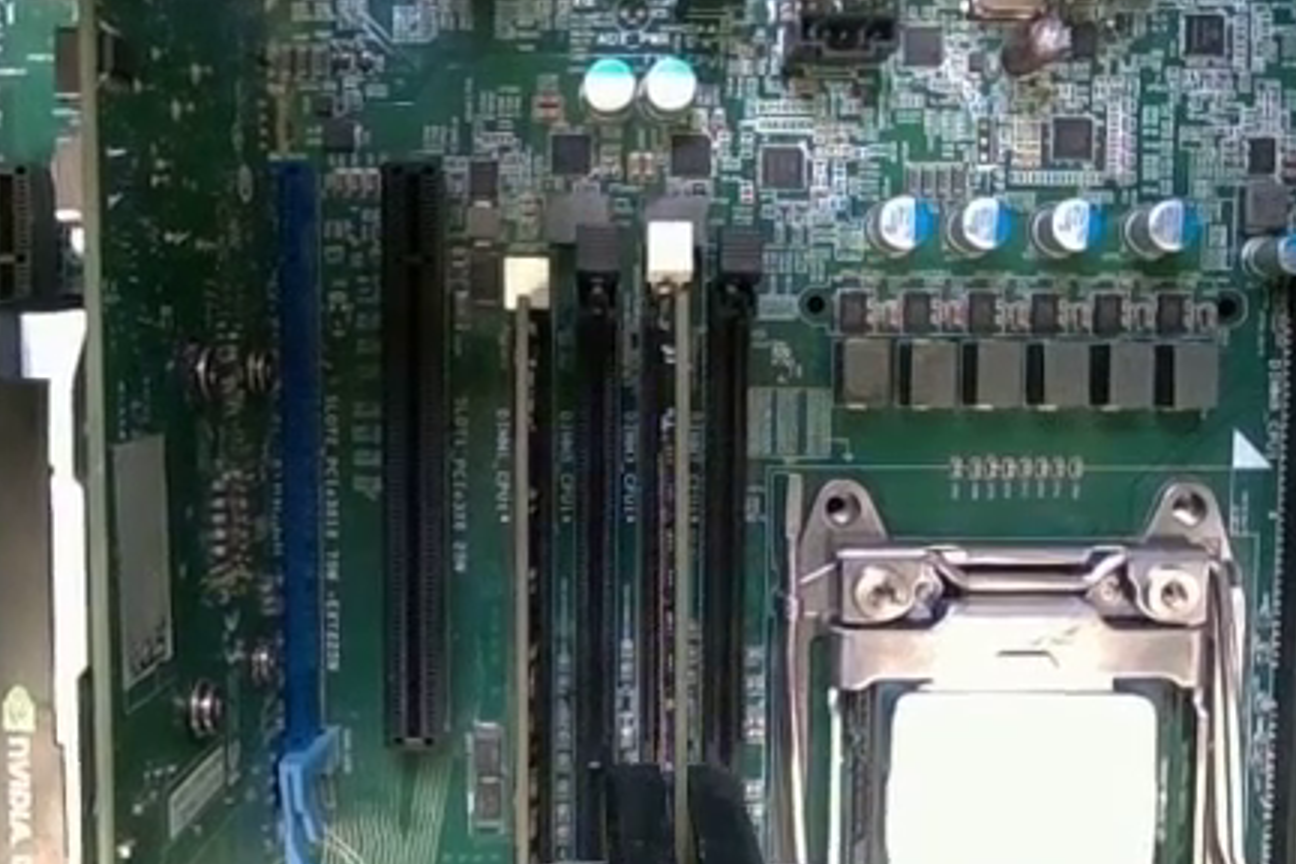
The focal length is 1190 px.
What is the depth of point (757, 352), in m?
0.19
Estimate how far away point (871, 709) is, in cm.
18.5
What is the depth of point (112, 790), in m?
0.12
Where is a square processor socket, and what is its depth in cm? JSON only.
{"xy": [1060, 829], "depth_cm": 18.5}
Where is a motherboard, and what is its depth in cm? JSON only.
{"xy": [376, 322], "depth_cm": 18.7}
